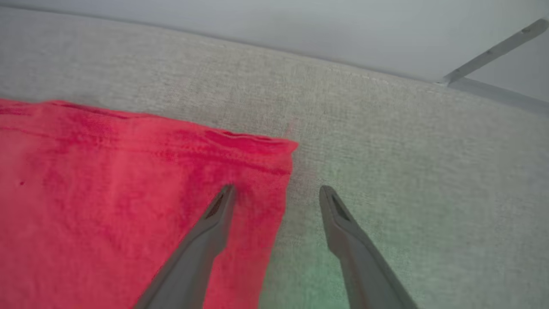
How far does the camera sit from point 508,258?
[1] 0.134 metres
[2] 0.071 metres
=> 1
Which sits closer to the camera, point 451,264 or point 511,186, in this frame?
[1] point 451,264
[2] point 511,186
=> 1
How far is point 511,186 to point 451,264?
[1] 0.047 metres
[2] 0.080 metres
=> 2
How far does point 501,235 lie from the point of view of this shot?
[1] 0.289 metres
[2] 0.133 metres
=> 2
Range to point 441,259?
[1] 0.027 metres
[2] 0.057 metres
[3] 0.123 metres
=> 3
